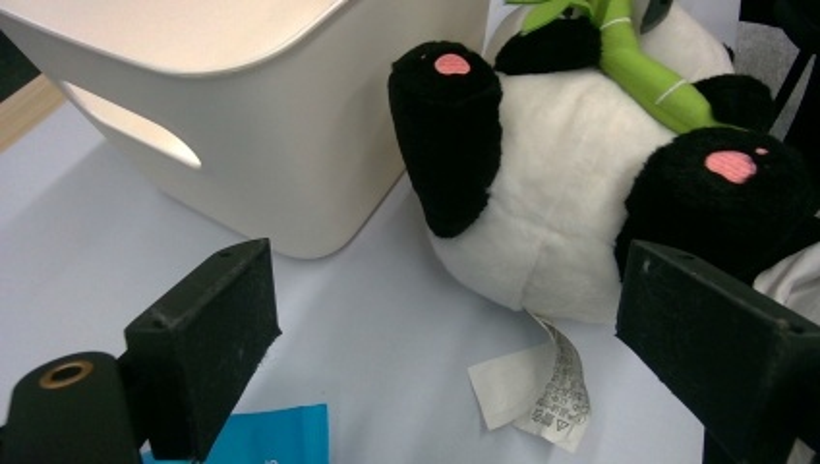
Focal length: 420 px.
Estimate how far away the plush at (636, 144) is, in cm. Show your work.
Real span: about 14.8 cm
Endpoints: (424, 216), (771, 100)
Span in pixels = sqrt((771 - 424)^2 + (216 - 100)^2) = 366 px
Depth = focal length * real span / span in pixels = 420 * 14.8 / 366 = 17.0 cm
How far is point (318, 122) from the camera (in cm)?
17.2
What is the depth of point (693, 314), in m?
0.075
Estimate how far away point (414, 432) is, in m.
0.210
